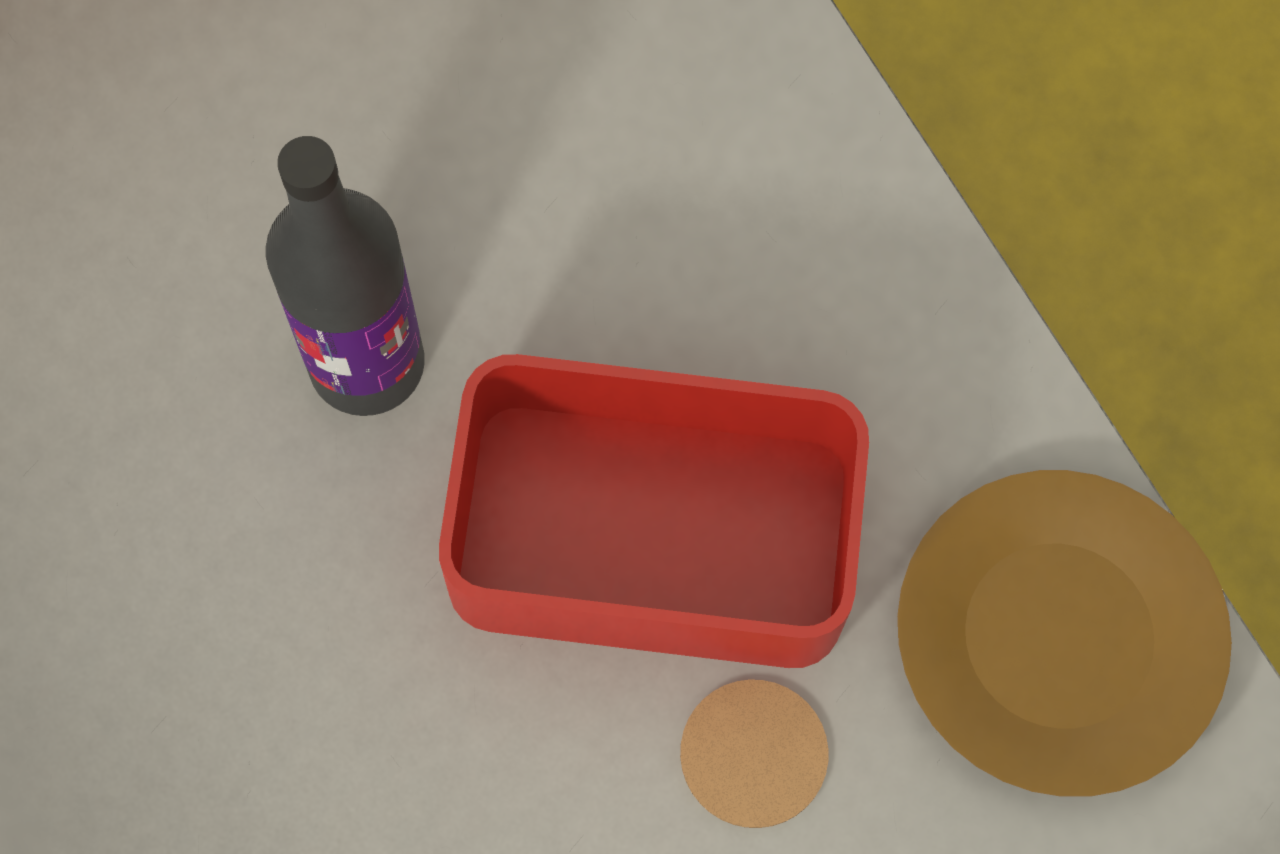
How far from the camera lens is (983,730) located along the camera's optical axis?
1349 mm

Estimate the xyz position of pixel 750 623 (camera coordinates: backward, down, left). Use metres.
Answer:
(-1.294, 0.115, -0.065)

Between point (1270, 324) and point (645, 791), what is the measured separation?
1.11 meters

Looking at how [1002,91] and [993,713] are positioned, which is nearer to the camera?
[993,713]

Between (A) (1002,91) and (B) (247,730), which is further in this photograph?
(A) (1002,91)

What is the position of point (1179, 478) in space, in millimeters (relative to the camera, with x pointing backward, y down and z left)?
(-2147, 50, -526)

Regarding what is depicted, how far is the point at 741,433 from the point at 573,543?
130mm

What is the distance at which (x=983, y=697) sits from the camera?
1362mm

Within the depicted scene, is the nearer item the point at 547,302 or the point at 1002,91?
the point at 547,302

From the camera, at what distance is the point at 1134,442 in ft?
7.08

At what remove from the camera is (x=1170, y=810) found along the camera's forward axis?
4.421 feet

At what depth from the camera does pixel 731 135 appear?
1.49 m

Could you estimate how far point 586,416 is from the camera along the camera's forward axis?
1419 millimetres

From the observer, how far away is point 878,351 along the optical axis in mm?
1439

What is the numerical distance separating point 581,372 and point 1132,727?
0.40 meters

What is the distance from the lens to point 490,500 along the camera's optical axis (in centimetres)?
140.0

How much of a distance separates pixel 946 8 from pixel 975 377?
0.97m
